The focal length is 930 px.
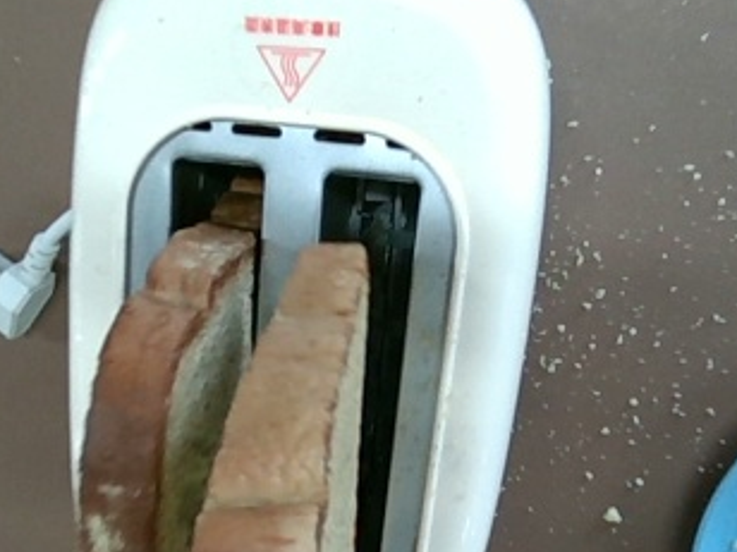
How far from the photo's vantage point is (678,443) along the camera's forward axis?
411mm

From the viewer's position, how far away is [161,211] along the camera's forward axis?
254mm

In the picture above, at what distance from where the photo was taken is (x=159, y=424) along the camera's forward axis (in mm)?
189

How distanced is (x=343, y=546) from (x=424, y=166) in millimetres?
103

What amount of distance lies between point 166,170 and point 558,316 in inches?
8.32

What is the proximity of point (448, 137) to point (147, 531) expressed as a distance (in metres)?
0.12

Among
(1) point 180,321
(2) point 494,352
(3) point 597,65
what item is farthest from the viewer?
(3) point 597,65

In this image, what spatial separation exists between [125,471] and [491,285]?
0.11 m

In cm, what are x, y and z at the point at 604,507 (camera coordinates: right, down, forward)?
(10.7, 10.6, 42.0)

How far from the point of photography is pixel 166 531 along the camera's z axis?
196 mm

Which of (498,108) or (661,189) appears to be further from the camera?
(661,189)

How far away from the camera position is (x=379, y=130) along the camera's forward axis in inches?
9.48

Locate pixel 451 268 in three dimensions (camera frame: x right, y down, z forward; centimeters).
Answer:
(2.1, -0.1, 24.6)

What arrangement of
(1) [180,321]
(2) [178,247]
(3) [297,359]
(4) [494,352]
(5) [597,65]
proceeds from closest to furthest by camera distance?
(3) [297,359], (1) [180,321], (2) [178,247], (4) [494,352], (5) [597,65]

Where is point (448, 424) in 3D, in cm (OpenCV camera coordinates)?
(2.2, 4.1, 25.2)

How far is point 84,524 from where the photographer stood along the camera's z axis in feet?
0.63

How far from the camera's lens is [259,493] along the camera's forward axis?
0.390 feet

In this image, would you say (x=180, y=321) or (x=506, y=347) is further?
(x=506, y=347)

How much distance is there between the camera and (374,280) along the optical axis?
0.26 metres

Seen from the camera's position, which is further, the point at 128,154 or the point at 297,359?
the point at 128,154

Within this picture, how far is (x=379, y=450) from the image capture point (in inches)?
10.43

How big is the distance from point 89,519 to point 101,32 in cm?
12.7

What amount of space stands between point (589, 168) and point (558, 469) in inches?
5.25
